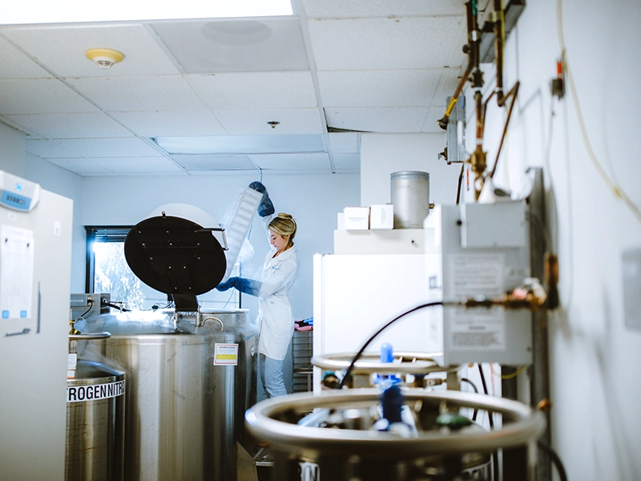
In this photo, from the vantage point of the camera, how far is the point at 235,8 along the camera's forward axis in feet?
6.69

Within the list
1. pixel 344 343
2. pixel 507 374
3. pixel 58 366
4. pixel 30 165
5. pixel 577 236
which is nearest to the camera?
pixel 577 236

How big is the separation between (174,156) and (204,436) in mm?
2253

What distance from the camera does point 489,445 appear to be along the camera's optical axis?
0.70 m

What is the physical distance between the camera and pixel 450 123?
107 inches

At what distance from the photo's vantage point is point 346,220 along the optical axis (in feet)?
8.74

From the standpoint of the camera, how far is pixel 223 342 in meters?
3.03

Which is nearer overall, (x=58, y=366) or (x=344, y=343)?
(x=58, y=366)

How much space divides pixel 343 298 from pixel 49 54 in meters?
1.67

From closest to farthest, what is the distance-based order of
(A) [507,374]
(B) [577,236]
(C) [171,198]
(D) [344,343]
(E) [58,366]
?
(B) [577,236] < (A) [507,374] < (E) [58,366] < (D) [344,343] < (C) [171,198]

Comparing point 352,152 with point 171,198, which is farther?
point 171,198

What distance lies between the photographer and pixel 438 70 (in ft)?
8.64

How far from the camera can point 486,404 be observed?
3.23ft

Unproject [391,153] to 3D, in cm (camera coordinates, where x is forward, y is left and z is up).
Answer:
(364, -46, 57)

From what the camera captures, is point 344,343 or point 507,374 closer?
point 507,374

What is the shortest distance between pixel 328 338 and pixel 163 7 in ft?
4.89

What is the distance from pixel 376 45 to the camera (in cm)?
234

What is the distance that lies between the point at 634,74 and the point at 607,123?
4.9 inches

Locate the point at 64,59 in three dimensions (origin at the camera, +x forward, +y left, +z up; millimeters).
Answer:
(2453, 1135, 801)

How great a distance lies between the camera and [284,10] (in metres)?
2.05

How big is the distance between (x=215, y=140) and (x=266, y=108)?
90 cm

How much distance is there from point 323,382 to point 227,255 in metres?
2.57

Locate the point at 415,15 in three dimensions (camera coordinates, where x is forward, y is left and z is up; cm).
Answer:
(208, -35, 84)
